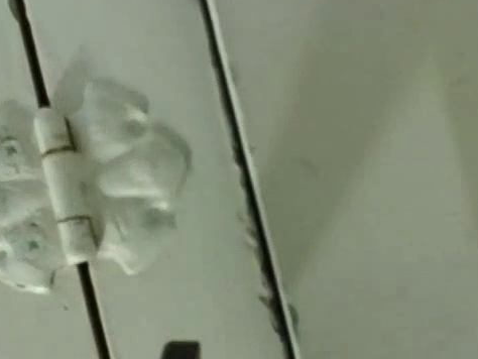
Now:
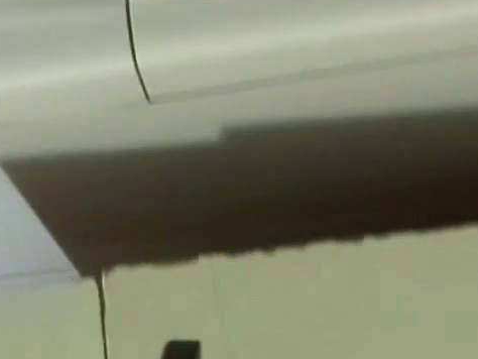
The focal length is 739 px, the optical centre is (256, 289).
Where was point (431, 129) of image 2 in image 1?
out of view
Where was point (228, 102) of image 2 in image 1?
out of view
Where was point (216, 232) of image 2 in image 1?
out of view
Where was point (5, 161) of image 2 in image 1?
out of view
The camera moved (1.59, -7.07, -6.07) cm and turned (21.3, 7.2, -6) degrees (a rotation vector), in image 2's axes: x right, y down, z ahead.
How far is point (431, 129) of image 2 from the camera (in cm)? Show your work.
Same point in image 1: out of view, so can't triangulate
Depth: about 38.2 cm
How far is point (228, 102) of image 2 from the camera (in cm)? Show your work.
Same point in image 1: out of view, so can't triangulate
Depth: about 33.6 cm
